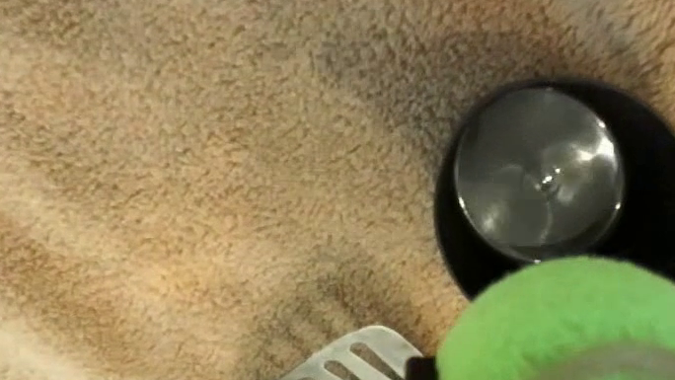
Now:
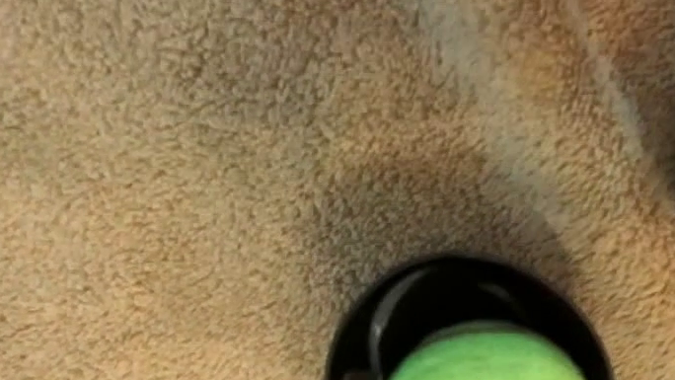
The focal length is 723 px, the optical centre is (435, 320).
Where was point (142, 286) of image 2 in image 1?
[236, 143]
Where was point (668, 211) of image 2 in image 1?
out of view
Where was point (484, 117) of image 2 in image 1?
out of view
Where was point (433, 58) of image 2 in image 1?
out of view
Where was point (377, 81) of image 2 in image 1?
out of view
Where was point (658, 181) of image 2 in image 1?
out of view
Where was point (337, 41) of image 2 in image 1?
out of view
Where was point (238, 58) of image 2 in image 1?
out of view
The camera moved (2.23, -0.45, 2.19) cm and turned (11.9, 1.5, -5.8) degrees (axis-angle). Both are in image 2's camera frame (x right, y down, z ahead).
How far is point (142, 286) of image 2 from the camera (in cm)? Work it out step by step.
In image 1: (236, 143)
Lens distortion: small
With the camera's turn undone = (236, 143) rotated by (-11.9, -1.5, 5.8) degrees = (233, 276)
Parallax in x = 233 - 142 = 91 px
Pixels from centre = 233 - 435 = -202 px
Depth = (focal length * move right - pixels from centre * move ahead) / parallax = (723 * 2.23 - (-202) * 2.19) / 91 = (1612.29 - (-442.38)) / 91 = 2054.67 / 91 = 22.6 cm
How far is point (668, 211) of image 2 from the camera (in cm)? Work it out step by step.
In image 1: out of view, so can't triangulate
Depth ~ 22.5 cm
